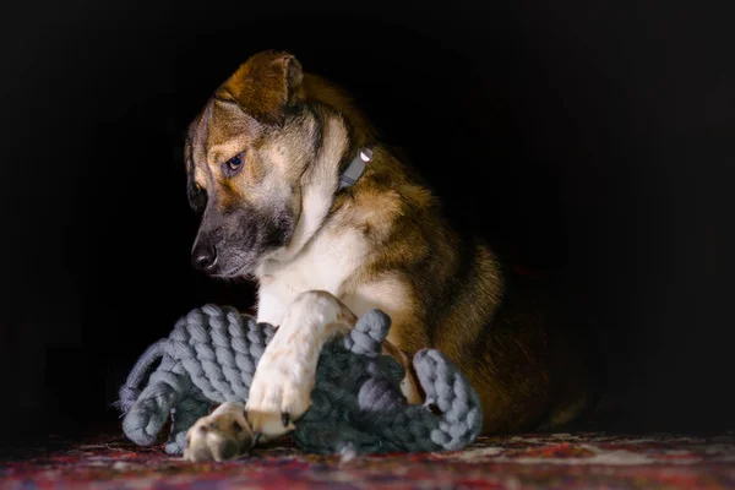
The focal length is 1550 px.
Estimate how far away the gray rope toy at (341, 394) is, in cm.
132.4
